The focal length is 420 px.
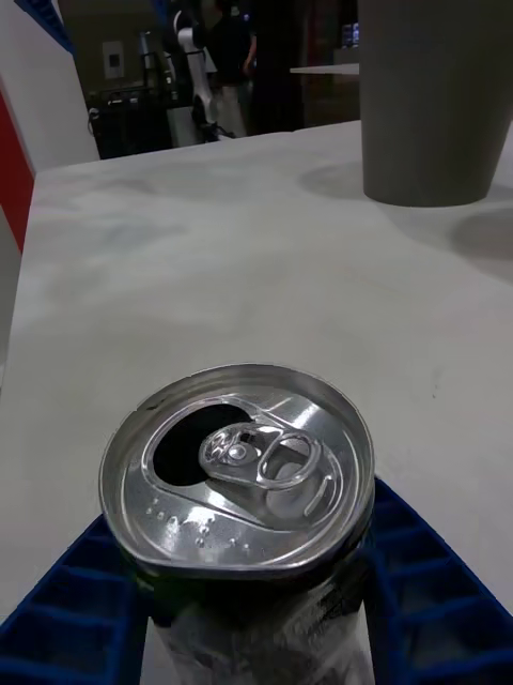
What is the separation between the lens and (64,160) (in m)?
2.281

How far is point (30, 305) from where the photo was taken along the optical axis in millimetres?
357

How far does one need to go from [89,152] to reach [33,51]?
493 mm

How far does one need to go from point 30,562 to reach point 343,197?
512mm

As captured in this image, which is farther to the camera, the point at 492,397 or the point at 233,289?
the point at 233,289

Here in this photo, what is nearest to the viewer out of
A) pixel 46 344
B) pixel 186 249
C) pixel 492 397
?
pixel 492 397

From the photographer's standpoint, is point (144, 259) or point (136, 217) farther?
point (136, 217)

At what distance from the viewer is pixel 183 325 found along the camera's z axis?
316mm

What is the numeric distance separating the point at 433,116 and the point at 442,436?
37.6 cm

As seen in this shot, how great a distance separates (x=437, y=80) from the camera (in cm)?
41.5

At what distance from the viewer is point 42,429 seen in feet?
0.762

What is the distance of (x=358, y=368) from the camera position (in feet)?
0.848

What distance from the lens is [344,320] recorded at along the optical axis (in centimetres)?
30.6

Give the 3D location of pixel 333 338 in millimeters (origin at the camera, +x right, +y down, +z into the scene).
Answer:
(56, -5, 287)

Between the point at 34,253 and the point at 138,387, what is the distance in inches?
11.52

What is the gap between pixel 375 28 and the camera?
422mm

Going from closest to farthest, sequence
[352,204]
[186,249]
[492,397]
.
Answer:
[492,397] < [186,249] < [352,204]

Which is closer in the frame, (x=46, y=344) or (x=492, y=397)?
(x=492, y=397)

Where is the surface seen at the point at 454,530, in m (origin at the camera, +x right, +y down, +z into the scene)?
(0.082, 0.075, 0.169)

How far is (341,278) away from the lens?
14.14 inches

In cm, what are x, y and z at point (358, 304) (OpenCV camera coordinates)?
(8.1, -3.1, 32.1)

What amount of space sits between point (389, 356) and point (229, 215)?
0.334m

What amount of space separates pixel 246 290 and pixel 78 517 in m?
0.222
